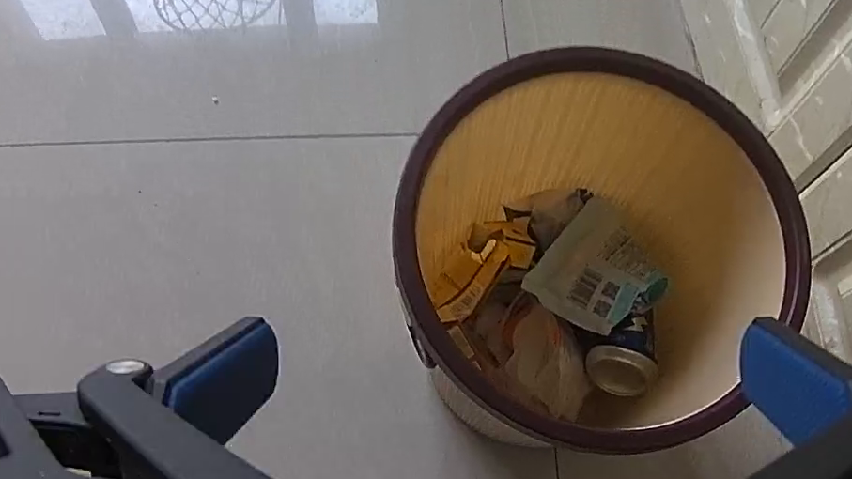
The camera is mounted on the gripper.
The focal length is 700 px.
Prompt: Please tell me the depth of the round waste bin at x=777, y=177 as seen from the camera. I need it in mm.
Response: Approx. 423 millimetres.

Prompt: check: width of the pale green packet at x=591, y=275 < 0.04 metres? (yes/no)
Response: No.

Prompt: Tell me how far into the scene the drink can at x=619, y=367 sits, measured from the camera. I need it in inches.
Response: Approx. 20.8 inches.

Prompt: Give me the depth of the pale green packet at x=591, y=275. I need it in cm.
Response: Approx. 51.9 centimetres.

